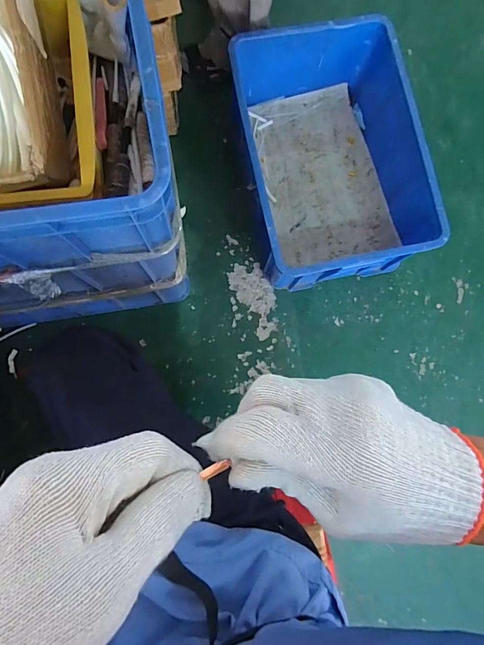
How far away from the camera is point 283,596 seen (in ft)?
1.27

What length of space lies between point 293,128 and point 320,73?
0.536 ft

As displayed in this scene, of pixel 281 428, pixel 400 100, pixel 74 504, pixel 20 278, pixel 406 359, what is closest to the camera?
pixel 74 504

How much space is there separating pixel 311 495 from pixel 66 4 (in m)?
0.69

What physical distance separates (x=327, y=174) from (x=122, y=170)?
815 mm

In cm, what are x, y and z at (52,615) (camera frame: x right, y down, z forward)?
(-6.6, 10.2, 13.6)

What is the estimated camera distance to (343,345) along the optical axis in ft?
3.71

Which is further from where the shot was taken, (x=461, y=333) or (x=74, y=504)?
(x=461, y=333)

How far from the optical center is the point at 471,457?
0.703 feet

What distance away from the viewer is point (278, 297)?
3.693ft

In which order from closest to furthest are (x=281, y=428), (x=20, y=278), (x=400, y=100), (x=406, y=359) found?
1. (x=281, y=428)
2. (x=20, y=278)
3. (x=400, y=100)
4. (x=406, y=359)

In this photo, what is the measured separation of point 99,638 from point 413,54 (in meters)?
1.73

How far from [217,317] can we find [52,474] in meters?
0.95

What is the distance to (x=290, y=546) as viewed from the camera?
0.44 m

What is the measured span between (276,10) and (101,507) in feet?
6.08

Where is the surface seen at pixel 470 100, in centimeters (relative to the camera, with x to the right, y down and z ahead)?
(77.6, -75.7, 133.0)

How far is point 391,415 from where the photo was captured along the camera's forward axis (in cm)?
20.3

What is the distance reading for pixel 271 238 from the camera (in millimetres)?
883

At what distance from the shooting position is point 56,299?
83.0 cm

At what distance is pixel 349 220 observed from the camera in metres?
1.18

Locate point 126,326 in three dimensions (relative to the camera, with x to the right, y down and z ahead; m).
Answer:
(-0.320, 0.012, 1.085)

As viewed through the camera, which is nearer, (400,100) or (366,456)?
(366,456)

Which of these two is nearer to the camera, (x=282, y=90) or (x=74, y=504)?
(x=74, y=504)
